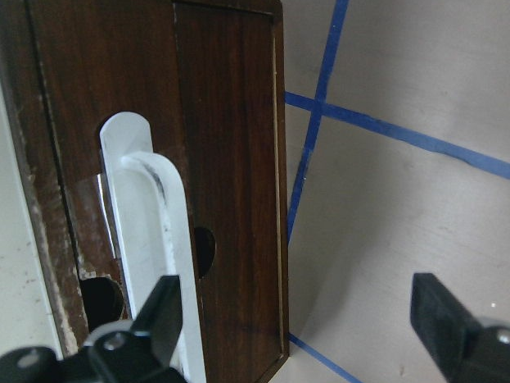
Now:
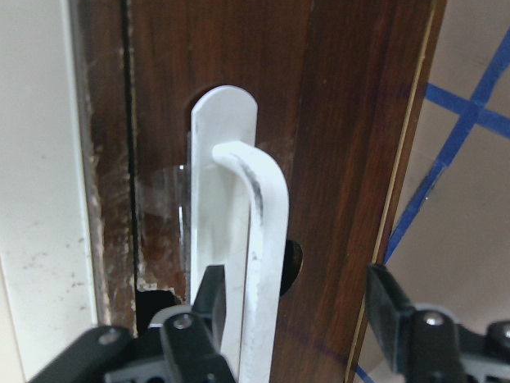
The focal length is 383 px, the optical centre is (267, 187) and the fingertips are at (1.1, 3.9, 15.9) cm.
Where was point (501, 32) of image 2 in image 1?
[322, 48]
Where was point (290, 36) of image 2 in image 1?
[165, 71]
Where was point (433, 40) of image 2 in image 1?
[280, 60]
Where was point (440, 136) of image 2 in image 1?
[302, 129]
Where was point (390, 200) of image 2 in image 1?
[279, 186]
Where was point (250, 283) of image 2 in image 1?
[167, 252]
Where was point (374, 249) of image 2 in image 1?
[276, 228]
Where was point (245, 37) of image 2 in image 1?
[131, 76]
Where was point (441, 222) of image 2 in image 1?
[319, 194]
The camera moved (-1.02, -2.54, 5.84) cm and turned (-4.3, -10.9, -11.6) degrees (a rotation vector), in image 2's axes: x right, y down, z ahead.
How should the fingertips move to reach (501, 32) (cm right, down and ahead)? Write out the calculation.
Match in image 1: (322, 48)
Lens distortion: small
With the camera's turn undone = (322, 48) rotated by (4.3, 10.9, 11.6) degrees = (435, 29)
Parallax in x = 435 - 501 = -66 px
Pixels from centre = 435 - 267 = 168 px
Depth = (focal length × move right - pixels from centre × move ahead) / parallax = (383 × (-1.02) - 168 × 5.84) / (-66) = (-390.66 - 981.12) / (-66) = -1371.78 / (-66) = 20.8 cm
Right of the camera = (x - centre x) × depth / focal length = (501 - 267) × 20.8 / 383 = 12.7 cm
Down from the camera = (y - centre y) × depth / focal length = (32 - 187) × 20.8 / 383 = -8.4 cm
From the fingertips = (right, down, depth) - fingertips = (12.7, -8.4, 20.8) - (1.1, 3.9, 15.9) = (11.6, -12.3, 4.9) cm
If I closed now, would that point be between the fingertips? no
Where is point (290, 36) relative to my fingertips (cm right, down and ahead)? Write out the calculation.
Match in image 1: (165, 71)
Lens distortion: small
With the camera's turn undone = (165, 71) rotated by (4.3, 10.9, 11.6) degrees = (266, 31)
Parallax in x = 266 - 290 = -24 px
Pixels from centre = 266 - 267 = -1 px
Depth = (focal length × move right - pixels from centre × move ahead) / parallax = (383 × (-1.02) - (-1) × 5.84) / (-24) = (-390.66 - (-5.84)) / (-24) = -384.82 / (-24) = 16.0 cm
Right of the camera = (x - centre x) × depth / focal length = (290 - 267) × 16.0 / 383 = 1.0 cm
Down from the camera = (y - centre y) × depth / focal length = (36 - 187) × 16.0 / 383 = -6.3 cm
From the fingertips = (right, down, depth) - fingertips = (1.0, -6.3, 16.0) - (1.1, 3.9, 15.9) = (-0.1, -10.2, 0.1) cm
If I closed now, would that point be between the fingertips? no
